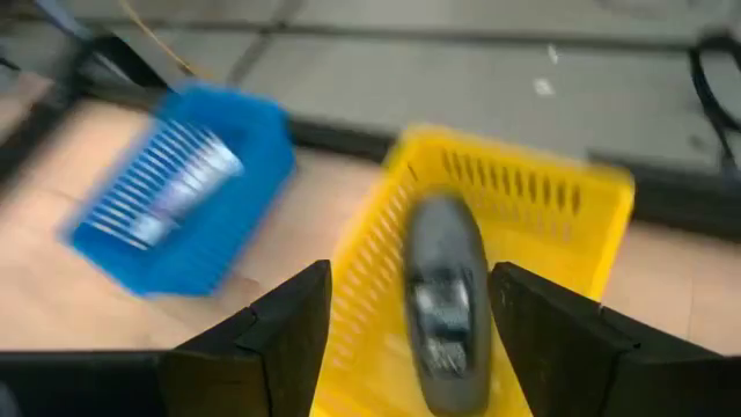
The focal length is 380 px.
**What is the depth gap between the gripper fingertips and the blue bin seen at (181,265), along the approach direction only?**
Approx. 108 mm.

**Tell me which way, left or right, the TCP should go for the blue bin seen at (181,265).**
Left.

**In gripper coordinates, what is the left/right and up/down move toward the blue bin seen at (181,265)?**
Left by 129 mm, down by 57 mm.

